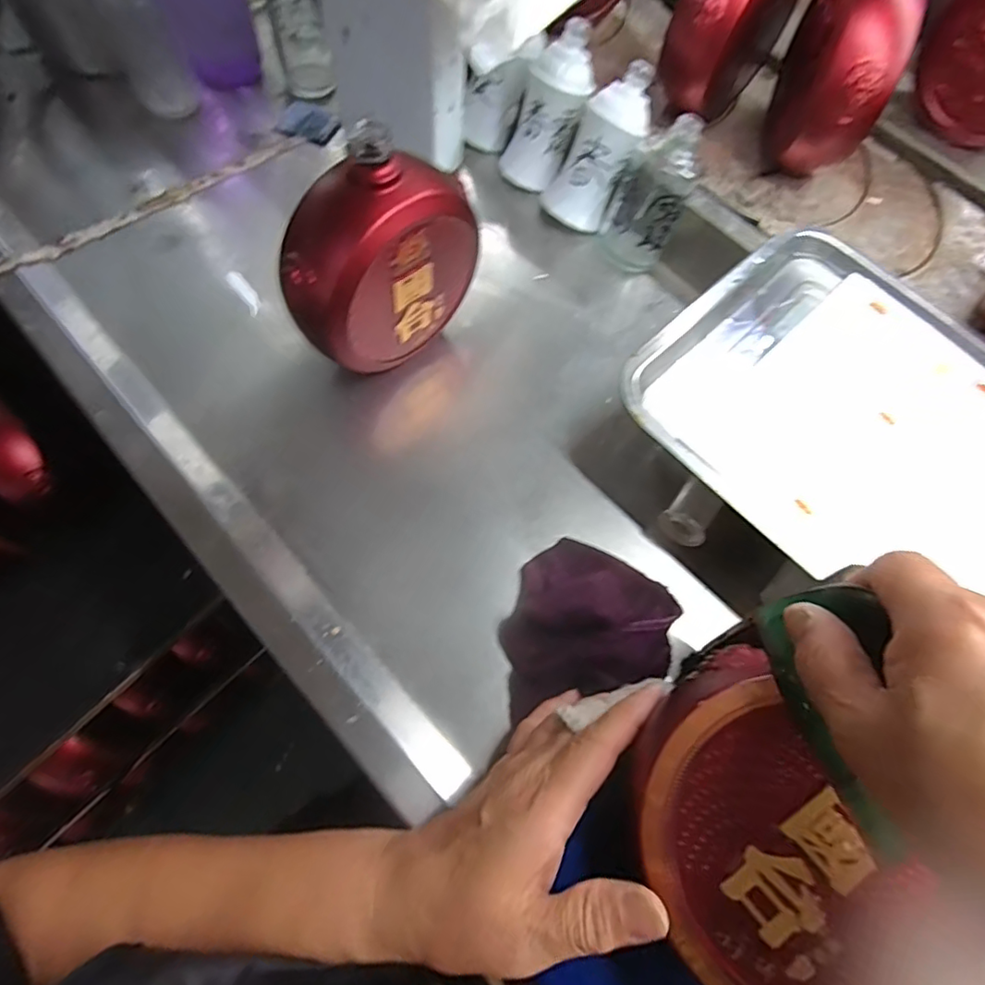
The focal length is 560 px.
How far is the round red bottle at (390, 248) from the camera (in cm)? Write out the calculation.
Opposite edges: (438, 169), (317, 350)
True size ~ 14.5 cm
Apparent size = sqrt((438 - 317)**2 + (350 - 169)**2) = 218 px
Distance from the camera = focal length * true size / apparent size = 560 * 14.5 / 218 = 37.2 cm
